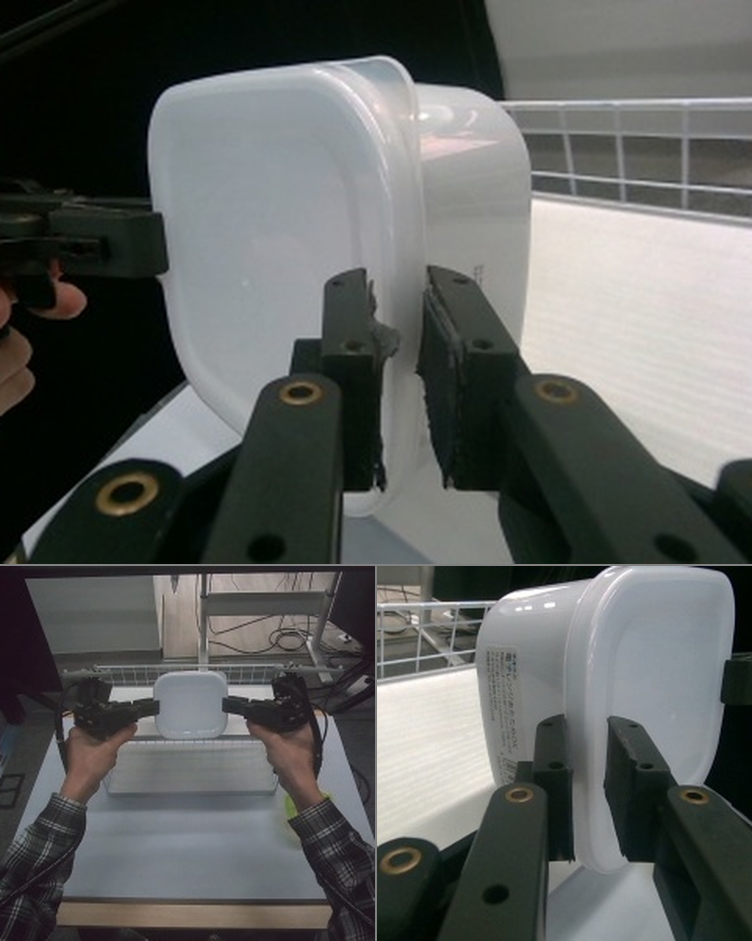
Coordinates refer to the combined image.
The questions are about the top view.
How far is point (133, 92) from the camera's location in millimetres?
1035

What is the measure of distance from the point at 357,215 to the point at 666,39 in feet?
5.711

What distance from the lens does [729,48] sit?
1.418 meters

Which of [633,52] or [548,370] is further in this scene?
[633,52]

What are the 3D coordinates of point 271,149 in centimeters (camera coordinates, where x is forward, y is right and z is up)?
(15.0, -3.1, 3.9)

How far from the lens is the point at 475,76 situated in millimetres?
1321

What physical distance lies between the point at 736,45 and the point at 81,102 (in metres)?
1.629

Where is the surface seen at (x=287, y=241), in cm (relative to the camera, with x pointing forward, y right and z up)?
(16.0, -2.8, 1.3)

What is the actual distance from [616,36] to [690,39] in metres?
0.192

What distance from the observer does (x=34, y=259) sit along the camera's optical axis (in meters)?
0.178

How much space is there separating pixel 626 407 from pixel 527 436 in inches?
14.35

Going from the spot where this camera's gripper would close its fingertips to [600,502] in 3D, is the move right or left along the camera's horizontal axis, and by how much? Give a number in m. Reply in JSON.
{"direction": "right", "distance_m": 0.019}

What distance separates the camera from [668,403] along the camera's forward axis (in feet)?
1.236

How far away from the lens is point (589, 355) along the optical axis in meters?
0.430

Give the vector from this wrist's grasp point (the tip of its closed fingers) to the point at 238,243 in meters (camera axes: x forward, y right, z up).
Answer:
(0.062, -0.051, 0.020)

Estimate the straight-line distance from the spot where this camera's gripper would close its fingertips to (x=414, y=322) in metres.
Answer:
0.013

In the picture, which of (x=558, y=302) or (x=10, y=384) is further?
(x=558, y=302)

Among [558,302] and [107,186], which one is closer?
[558,302]

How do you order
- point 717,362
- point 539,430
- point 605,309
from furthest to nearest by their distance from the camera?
point 605,309 → point 717,362 → point 539,430

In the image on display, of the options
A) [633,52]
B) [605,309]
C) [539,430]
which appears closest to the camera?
[539,430]

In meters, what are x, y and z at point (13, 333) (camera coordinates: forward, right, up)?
(0.221, -0.164, -0.023)

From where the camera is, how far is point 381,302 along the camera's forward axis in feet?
0.392

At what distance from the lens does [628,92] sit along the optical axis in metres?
1.651

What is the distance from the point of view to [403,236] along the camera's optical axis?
0.114 m

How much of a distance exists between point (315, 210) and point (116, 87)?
1.075 m

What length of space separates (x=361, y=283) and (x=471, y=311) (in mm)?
25

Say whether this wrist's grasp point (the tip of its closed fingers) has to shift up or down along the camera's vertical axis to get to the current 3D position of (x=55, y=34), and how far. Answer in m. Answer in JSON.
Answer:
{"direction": "up", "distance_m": 0.465}
